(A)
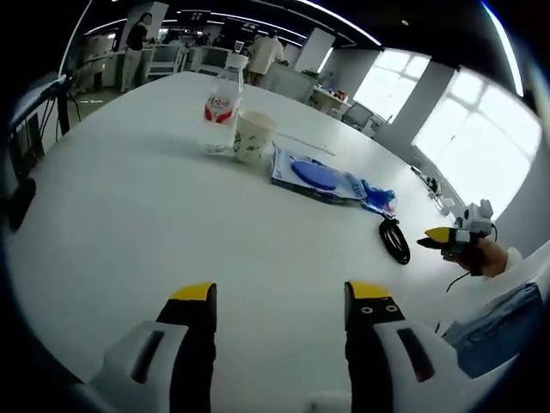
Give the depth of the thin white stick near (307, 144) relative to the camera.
The depth is 49.5 centimetres.
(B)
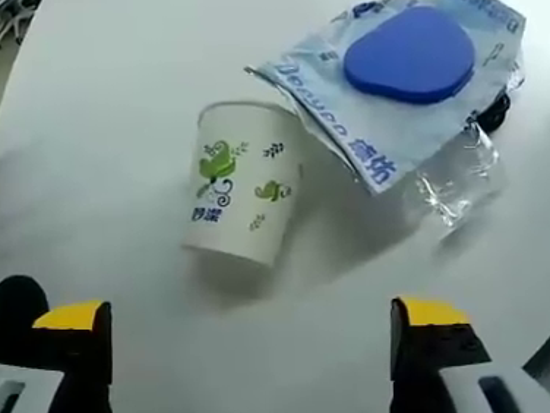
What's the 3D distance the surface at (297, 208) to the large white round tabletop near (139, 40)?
That's roughly 26.9 centimetres.
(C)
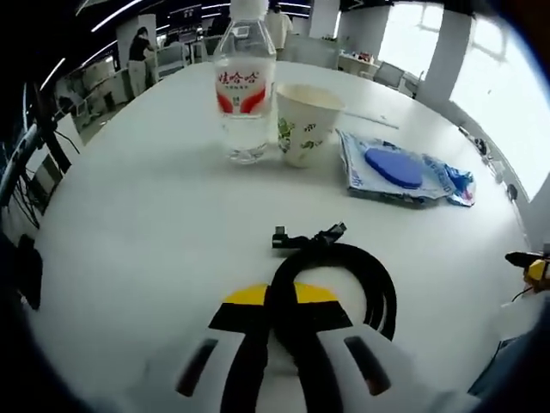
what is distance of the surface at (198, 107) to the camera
Depth: 28.6 centimetres.
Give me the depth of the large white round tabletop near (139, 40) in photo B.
Somewhere near 29.4 centimetres.
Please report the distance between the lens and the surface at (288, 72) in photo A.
It's 130.5 centimetres away.
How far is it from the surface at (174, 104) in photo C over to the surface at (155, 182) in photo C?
That's roughly 24.9 centimetres.
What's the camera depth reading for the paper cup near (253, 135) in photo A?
27.1 centimetres, roughly.
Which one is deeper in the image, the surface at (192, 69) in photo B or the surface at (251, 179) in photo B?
The surface at (192, 69) in photo B, I'd say.
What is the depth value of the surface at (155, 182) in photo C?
The camera is 17.1 centimetres from the surface at (155, 182) in photo C.
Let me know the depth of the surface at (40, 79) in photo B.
Somewhere near 28.4 centimetres.
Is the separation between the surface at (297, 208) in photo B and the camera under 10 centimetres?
No
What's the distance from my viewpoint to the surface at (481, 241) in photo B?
I'd estimate 19.1 centimetres.
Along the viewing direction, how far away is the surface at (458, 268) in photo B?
Approximately 18.5 centimetres.
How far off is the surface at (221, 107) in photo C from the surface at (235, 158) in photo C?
Somewhere around 6.7 centimetres.
